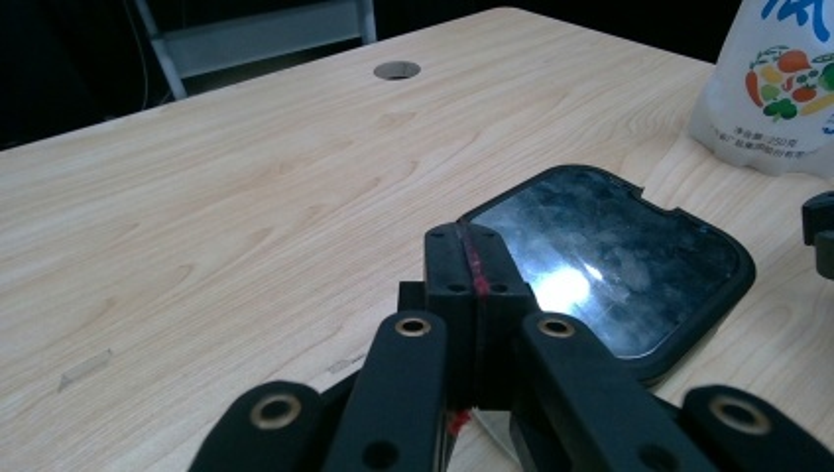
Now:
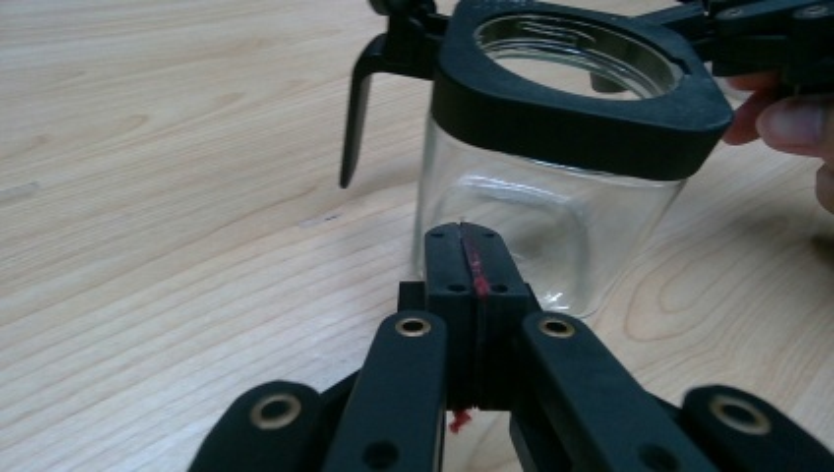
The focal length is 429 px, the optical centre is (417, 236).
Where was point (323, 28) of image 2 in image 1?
[336, 141]
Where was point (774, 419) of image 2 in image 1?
on the gripper
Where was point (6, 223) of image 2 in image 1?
[91, 395]
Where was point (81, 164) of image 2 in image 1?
[143, 324]
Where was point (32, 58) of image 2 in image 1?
[96, 214]
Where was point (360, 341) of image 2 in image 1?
out of view
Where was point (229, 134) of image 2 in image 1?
[263, 276]
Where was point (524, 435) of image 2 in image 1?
on the gripper
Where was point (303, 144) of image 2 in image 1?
[328, 279]
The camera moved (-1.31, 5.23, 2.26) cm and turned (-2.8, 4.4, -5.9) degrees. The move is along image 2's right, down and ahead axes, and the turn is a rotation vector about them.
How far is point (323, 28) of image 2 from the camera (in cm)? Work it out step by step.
Match in image 1: (336, 141)
Lens distortion: small
Corrected for the turn = (336, 141) rotated by (2.8, -4.4, 5.9) degrees = (312, 107)
Shift in y = 107 - 28 = 79 px
Pixels from centre = 107 - 236 = -129 px
Depth = (focal length × move down - pixels from centre × move ahead) / shift = (429 × 5.23 - (-129) × 2.26) / 79 = (2243.67 - (-291.54)) / 79 = 2535.21 / 79 = 32.1 cm
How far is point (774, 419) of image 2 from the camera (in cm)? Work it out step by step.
Match in image 1: it moves with the camera, so can't triangulate
Depth by eye ≈ 5.3 cm
